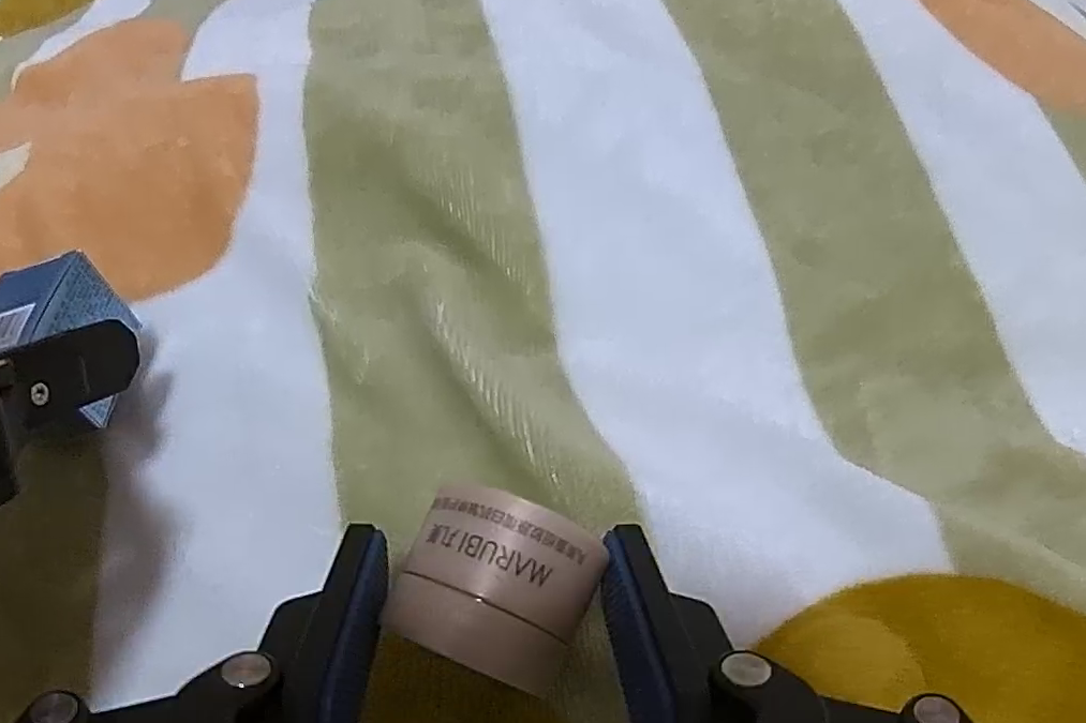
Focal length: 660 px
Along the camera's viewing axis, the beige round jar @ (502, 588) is 10cm out.
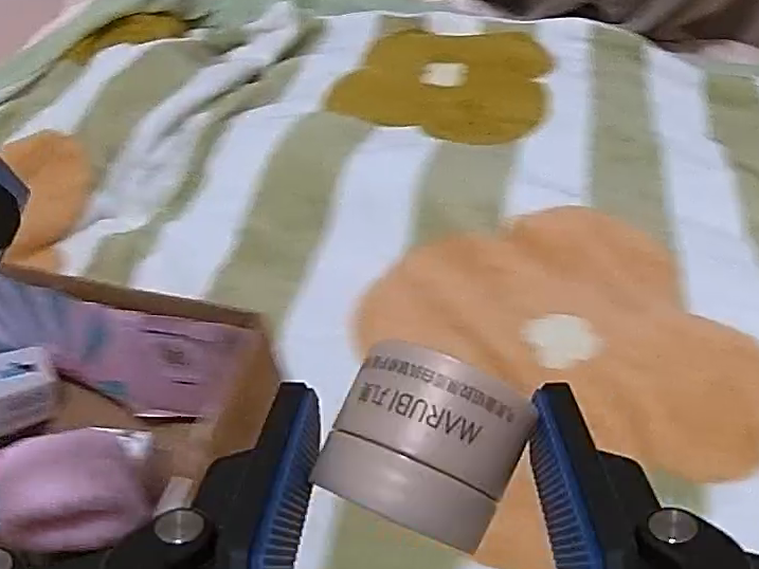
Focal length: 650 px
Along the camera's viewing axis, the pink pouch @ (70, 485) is 26cm out.
